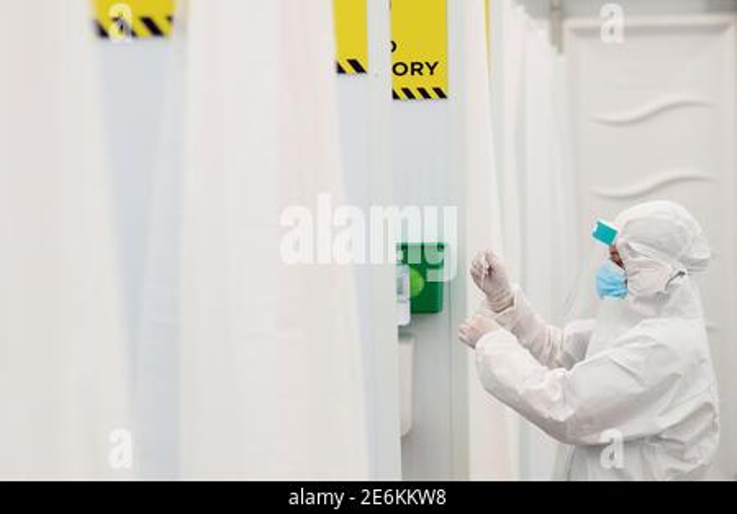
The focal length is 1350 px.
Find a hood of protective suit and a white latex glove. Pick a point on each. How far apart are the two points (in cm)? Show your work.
Hood of protective suit: pixel (659, 246), depth ~ 369.0 cm
White latex glove: pixel (492, 280), depth ~ 396.9 cm
Gap across the image ~ 44.3 cm
Depth gap = 396.9 - 369.0 = 27.9 cm
Distance = sqrt(gap across the image**2 + depth gap**2) = sqrt(44.3**2 + 27.9**2) = 52.4 cm
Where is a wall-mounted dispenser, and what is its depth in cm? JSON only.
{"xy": [425, 274], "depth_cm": 420.6}
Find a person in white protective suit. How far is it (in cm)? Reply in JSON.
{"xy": [613, 356], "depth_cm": 354.2}
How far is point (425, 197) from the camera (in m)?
4.332
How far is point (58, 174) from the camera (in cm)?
227.7
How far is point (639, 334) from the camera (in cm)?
355.9
